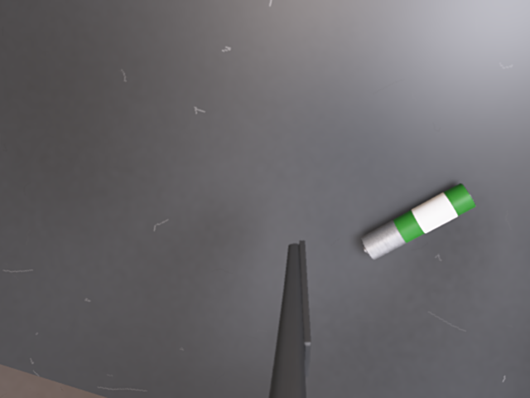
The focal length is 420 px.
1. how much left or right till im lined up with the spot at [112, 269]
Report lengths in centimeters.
12.5 centimeters to the left.
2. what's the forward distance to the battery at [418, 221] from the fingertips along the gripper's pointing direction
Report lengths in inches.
About 1.5 inches, forward only.
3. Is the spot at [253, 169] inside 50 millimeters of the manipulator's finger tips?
No
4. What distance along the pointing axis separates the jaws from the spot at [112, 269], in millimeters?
It's 50 millimeters.
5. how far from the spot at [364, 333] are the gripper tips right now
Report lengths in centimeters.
I estimate 8.8 centimeters.
